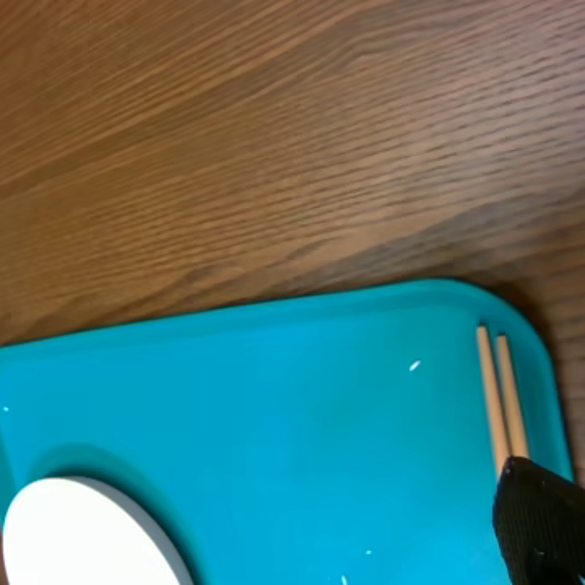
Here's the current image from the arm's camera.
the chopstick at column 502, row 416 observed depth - 24.1 cm
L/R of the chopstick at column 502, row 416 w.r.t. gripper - right
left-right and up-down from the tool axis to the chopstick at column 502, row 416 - right: 12.0 cm, then down: 8.2 cm
